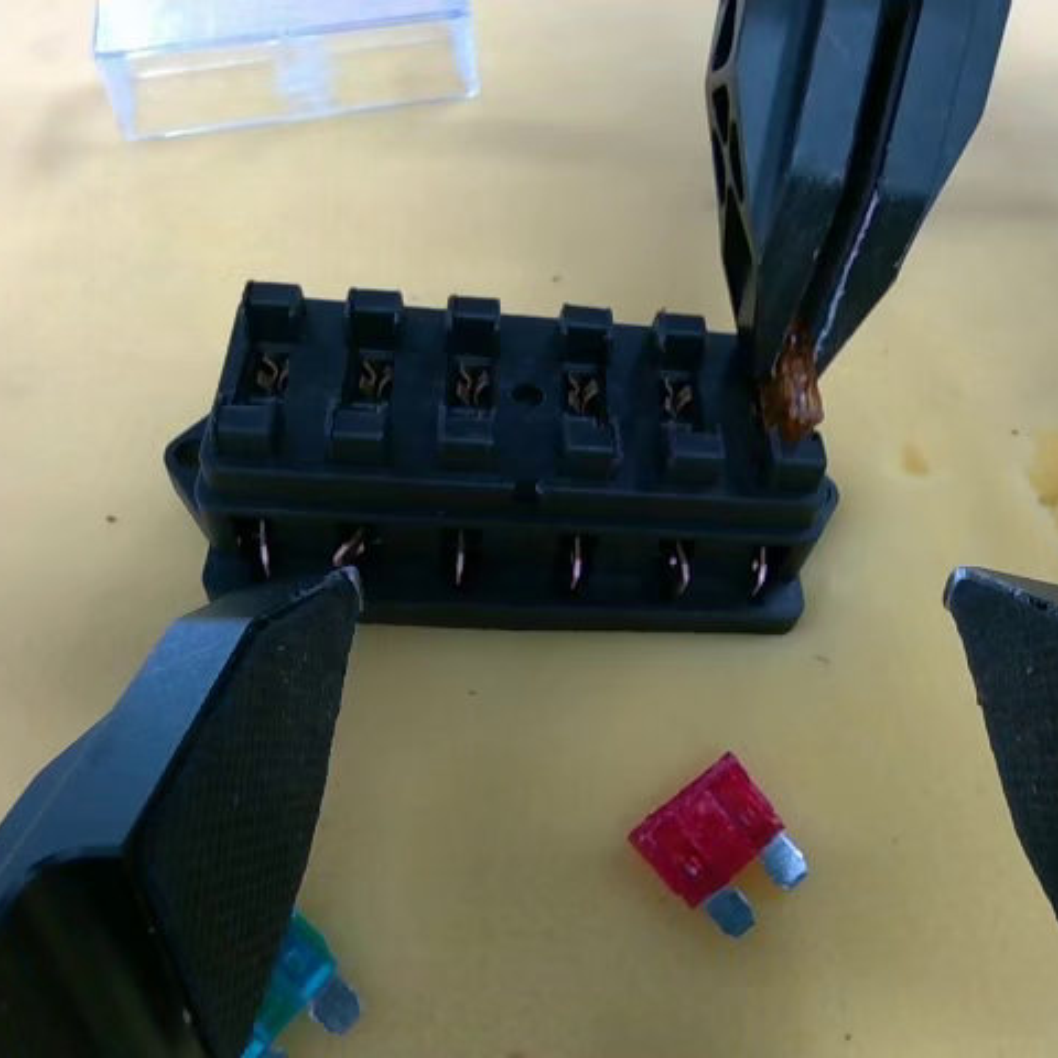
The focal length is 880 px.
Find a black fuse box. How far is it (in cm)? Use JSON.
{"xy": [514, 472], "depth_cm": 13.2}
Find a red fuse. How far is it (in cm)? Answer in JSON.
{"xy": [715, 825], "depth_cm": 12.2}
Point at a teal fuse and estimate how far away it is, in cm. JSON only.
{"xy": [303, 981], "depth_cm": 10.7}
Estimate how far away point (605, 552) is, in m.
0.141
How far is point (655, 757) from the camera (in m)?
0.133
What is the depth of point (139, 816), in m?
0.058
